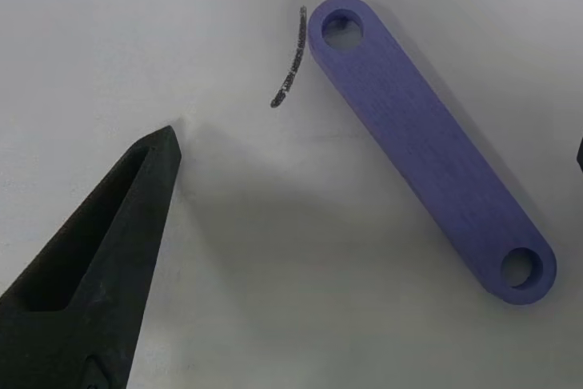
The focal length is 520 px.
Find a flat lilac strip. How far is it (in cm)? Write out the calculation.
Location: (429, 147)
Endpoints: (321, 3), (540, 299)
Apparent size = sqrt((540 - 321)^2 + (299 - 3)^2) = 368 px
Physical size: about 8.8 cm
Distance = focal length * physical size / apparent size = 520 * 8.8 / 368 = 12.4 cm
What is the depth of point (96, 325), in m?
0.08
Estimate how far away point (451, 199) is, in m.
0.12
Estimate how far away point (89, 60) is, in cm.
13.3
